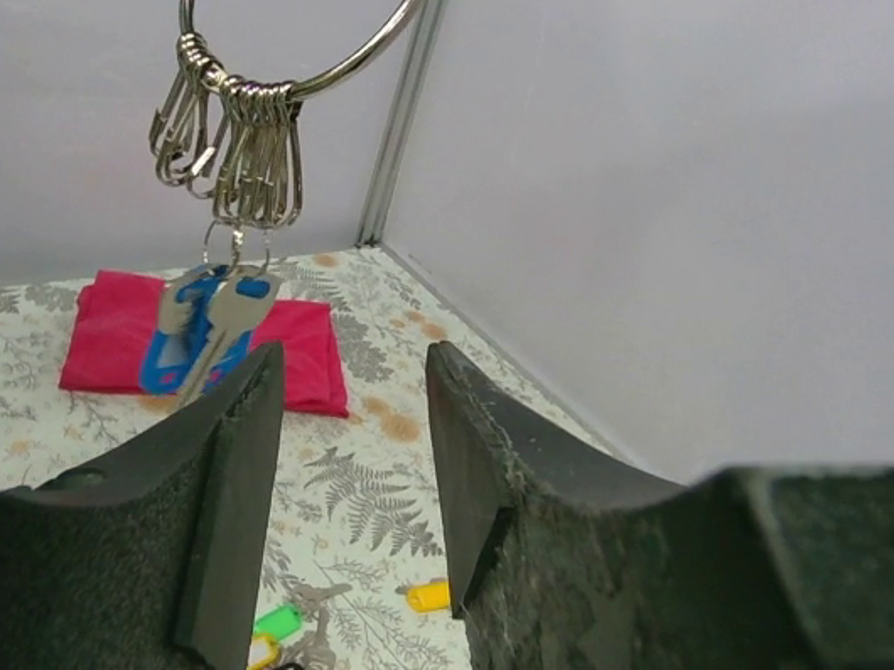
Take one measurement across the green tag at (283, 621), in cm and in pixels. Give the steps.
True size: about 3.2 cm
Edges: (262, 633), (299, 614)
Size in the image = sqrt((299 - 262)^2 + (633 - 614)^2) = 42 px
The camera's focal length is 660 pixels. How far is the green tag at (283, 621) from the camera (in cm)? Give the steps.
Depth = focal length * true size / size in the image = 660 * 3.2 / 42 = 50.3 cm
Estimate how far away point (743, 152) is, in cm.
67.0
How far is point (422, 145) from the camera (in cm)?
105.8
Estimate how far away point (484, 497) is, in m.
0.081
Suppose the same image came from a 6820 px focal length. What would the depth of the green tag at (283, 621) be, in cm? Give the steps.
Depth = focal length * true size / size in the image = 6820 * 3.2 / 42 = 519.6 cm
